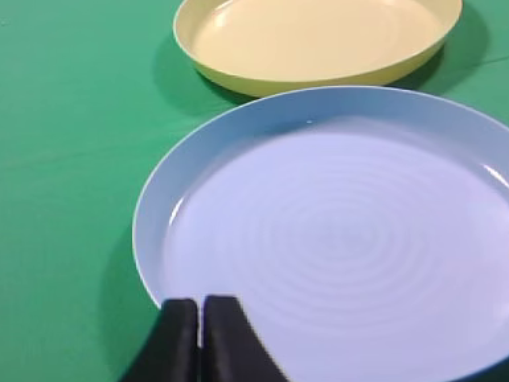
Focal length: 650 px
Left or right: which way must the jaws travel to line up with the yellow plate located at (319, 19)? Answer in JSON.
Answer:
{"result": "right"}
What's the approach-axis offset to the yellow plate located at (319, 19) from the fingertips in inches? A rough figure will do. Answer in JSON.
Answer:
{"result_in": 16}
